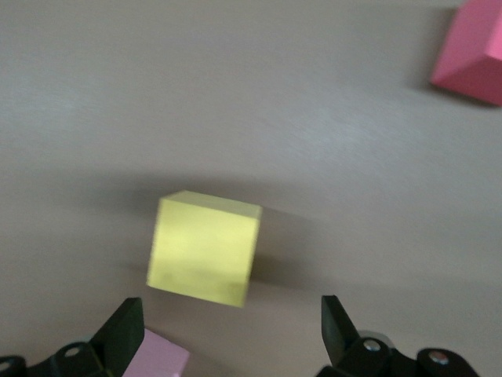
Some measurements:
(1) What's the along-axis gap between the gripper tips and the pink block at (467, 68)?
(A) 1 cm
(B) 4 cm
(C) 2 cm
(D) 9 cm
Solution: B
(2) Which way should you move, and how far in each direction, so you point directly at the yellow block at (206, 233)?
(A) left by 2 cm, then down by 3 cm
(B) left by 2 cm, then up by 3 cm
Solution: B
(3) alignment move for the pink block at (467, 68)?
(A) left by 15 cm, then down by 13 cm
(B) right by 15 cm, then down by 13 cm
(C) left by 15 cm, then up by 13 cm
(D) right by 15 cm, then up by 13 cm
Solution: D
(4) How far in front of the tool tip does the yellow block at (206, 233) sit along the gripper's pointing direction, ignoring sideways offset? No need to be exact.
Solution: 3 cm
